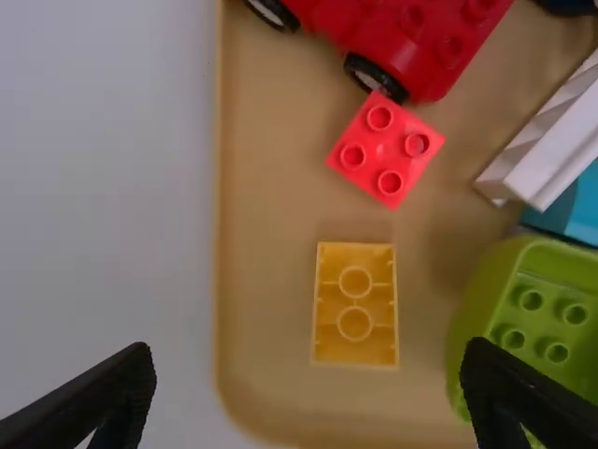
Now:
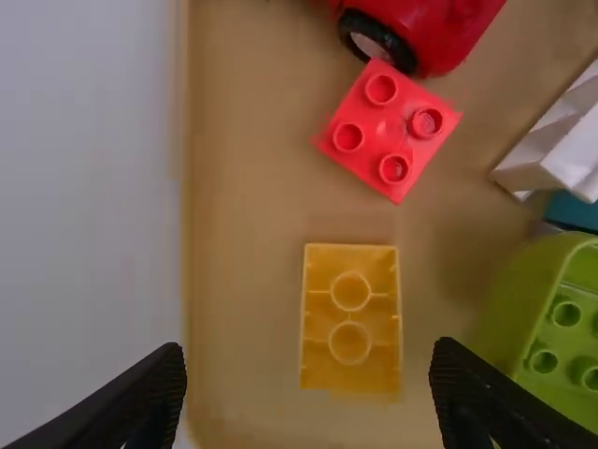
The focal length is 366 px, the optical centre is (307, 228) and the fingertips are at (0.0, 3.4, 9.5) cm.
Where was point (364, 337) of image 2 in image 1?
[366, 319]
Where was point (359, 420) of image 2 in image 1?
[362, 392]
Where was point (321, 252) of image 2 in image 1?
[331, 249]
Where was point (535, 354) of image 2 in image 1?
[507, 332]
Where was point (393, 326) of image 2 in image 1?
[390, 310]
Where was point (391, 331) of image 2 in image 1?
[389, 314]
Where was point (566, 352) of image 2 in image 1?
[533, 331]
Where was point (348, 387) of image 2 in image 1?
[354, 359]
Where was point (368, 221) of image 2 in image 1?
[369, 224]
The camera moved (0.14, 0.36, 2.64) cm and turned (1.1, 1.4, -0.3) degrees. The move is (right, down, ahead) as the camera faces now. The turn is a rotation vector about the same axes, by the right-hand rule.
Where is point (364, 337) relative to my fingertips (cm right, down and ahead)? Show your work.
Match in image 1: (366, 319)
Lens distortion: small, but there's too little parallax to triangulate reliably
Depth by eye ≈ 11.9 cm
Right of the camera = (x - centre x) · depth / focal length = (364 - 307) · 11.9 / 366 = 1.9 cm
Down from the camera = (y - centre y) · depth / focal length = (337 - 228) · 11.9 / 366 = 3.5 cm
Offset = (right, down, depth) - fingertips = (1.9, 3.5, 11.9) - (0.0, 3.4, 9.5) = (1.9, 0.1, 2.4) cm
Would the fingertips close on that exact spot? no
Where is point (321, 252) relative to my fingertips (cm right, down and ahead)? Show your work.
Match in image 1: (331, 249)
Lens distortion: small
Without the rotation = (331, 249) rotated by (-1.1, -1.4, 0.3) degrees = (322, 256)
Parallax in y = 256 - 252 = 4 px, too small to triangulate
Depth by eye ≈ 13.1 cm
Right of the camera = (x - centre x) · depth / focal length = (321 - 307) · 13.1 / 366 = 0.5 cm
Down from the camera = (y - centre y) · depth / focal length = (252 - 228) · 13.1 / 366 = 0.9 cm
Offset = (right, down, depth) - fingertips = (0.5, 0.9, 13.1) - (0.0, 3.4, 9.5) = (0.5, -2.5, 3.6) cm
Would the fingertips close on that exact spot? no
